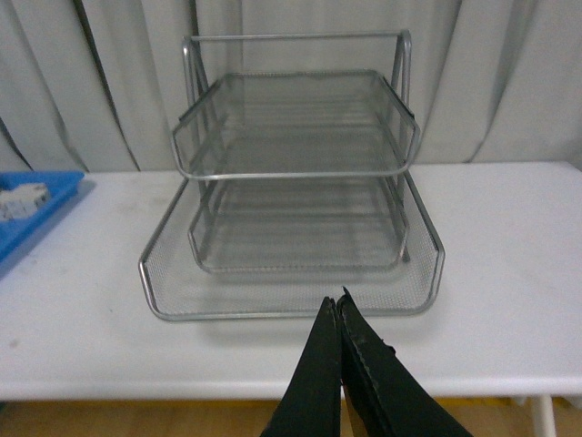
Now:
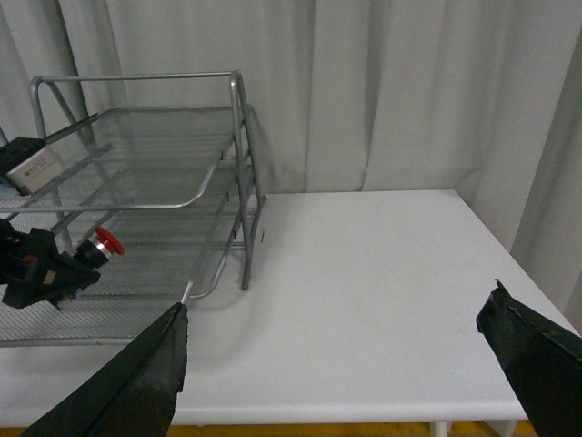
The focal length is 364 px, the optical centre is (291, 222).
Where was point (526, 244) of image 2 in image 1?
hidden
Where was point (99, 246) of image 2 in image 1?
moved
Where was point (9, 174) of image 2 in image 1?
moved
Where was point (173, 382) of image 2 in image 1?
on the gripper
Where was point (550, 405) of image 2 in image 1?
on the gripper
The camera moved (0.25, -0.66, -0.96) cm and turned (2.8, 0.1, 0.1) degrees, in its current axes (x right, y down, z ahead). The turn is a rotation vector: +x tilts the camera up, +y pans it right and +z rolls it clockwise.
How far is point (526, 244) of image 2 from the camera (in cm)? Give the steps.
Match in image 1: hidden, so can't triangulate
Estimated depth ≈ 73.7 cm
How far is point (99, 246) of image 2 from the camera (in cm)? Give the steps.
Match in image 1: it moved, so can't triangulate
Estimated depth ≈ 35.2 cm
